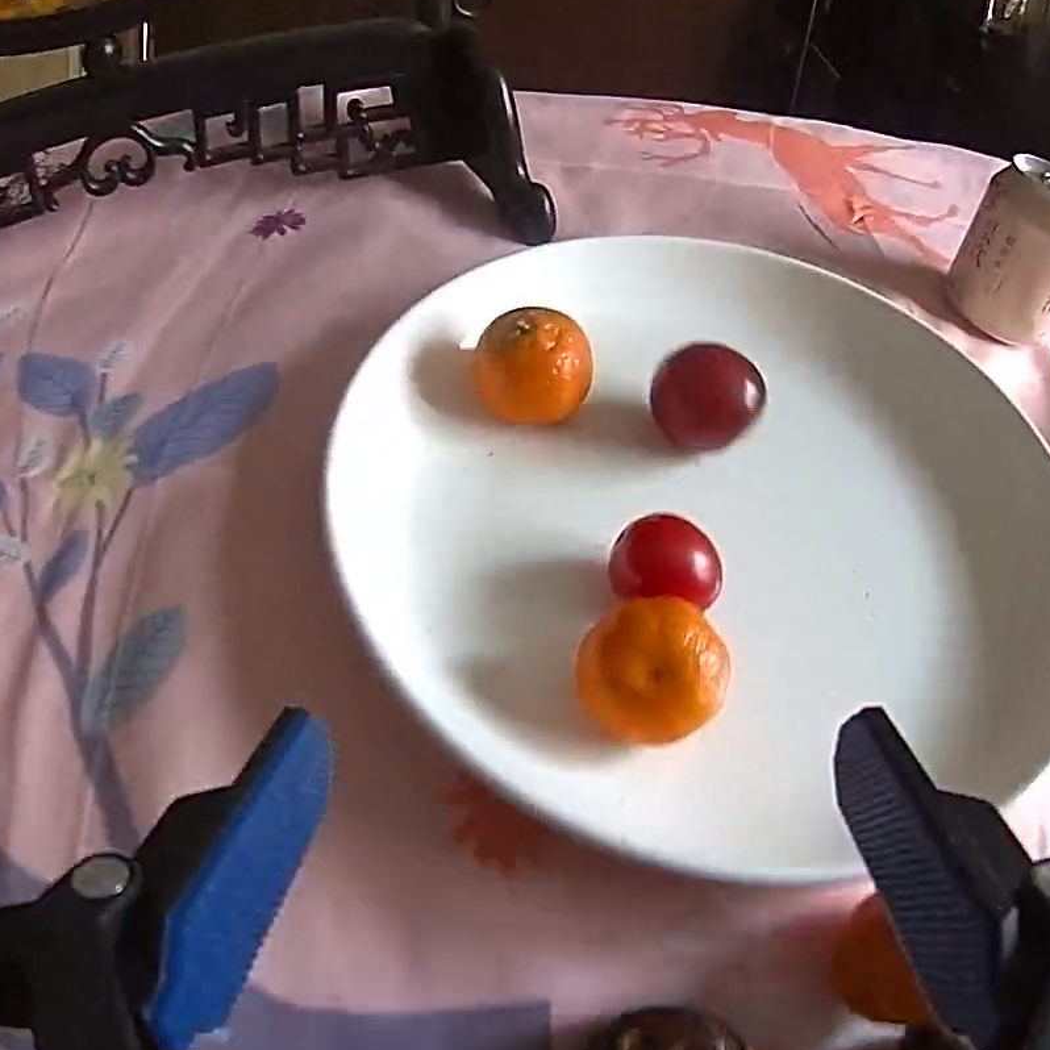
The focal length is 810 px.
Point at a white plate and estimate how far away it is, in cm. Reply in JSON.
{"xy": [949, 590], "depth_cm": 25.9}
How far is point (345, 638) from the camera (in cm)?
21.7
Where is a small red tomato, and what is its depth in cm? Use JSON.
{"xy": [666, 559], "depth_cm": 21.6}
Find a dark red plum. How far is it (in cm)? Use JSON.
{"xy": [708, 395], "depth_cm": 26.1}
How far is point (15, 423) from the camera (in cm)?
25.1
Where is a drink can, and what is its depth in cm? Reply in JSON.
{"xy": [1028, 254], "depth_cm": 34.0}
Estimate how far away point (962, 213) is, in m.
0.48
